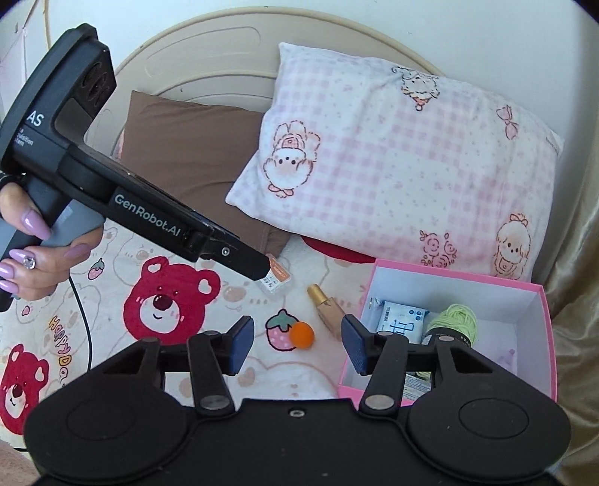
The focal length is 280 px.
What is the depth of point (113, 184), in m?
0.093
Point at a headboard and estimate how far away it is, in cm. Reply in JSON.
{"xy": [210, 52], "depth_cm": 55.8}
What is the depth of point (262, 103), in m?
0.631
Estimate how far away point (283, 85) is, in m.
0.477
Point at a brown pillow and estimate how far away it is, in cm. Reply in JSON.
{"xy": [187, 150], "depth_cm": 62.2}
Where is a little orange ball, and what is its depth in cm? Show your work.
Position in the image: (302, 335)
Edges: (292, 325), (311, 345)
Size in the image = sqrt((311 - 292)**2 + (345 - 325)**2) = 28 px
Real size ~ 4.5 cm
Depth = focal length * real size / size in the image = 280 * 4.5 / 28 = 45.0 cm
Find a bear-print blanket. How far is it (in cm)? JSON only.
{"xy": [112, 284], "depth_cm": 60.2}
